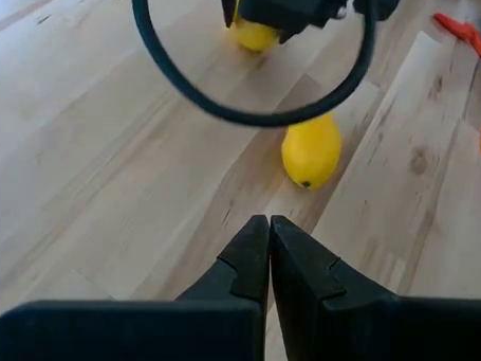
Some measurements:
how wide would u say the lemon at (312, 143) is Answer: It's about 4.8cm across.
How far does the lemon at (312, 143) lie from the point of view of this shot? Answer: I'd estimate 26.8cm.
